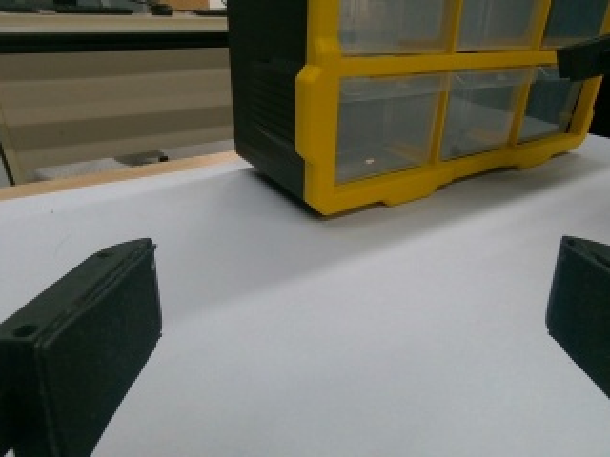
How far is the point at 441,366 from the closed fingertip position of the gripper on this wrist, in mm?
118

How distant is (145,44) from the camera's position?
923 millimetres

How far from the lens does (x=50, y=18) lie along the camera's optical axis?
3.485ft

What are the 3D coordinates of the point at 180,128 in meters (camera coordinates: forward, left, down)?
(1.417, 0.428, -0.343)

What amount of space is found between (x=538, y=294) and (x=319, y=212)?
0.157 metres

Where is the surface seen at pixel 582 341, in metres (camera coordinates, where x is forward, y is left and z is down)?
(0.085, -0.058, 0.024)

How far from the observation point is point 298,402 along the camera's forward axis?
0.180 meters

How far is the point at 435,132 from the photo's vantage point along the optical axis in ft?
1.196

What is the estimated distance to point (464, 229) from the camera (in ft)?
1.065

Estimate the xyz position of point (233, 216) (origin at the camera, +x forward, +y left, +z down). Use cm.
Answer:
(33.8, 5.8, -1.0)

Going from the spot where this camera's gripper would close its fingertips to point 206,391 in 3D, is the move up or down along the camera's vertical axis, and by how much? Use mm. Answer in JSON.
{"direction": "down", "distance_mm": 65}

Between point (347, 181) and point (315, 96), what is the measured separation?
0.085 metres

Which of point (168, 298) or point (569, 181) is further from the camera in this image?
point (569, 181)

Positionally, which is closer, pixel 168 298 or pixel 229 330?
pixel 229 330

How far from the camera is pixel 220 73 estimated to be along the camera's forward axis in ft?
4.665

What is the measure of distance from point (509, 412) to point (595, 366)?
111mm

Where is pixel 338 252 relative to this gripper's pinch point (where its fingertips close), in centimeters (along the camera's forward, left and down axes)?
(17.8, -1.3, 0.9)

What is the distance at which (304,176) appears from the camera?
1.025 feet

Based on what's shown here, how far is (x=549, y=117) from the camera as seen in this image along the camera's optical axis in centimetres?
46.4

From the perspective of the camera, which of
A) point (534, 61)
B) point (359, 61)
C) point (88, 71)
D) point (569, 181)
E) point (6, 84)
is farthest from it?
point (88, 71)

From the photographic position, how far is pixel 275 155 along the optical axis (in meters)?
0.345

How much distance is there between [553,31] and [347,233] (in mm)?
303

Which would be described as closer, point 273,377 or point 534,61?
point 273,377

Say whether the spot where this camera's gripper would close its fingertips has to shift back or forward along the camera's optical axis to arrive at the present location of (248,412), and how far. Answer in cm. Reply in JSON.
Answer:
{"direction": "forward", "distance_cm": 6.1}

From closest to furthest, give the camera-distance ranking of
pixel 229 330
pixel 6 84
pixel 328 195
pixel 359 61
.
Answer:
1. pixel 229 330
2. pixel 359 61
3. pixel 328 195
4. pixel 6 84

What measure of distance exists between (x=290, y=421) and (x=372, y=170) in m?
0.228

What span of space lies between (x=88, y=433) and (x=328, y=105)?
0.247 m
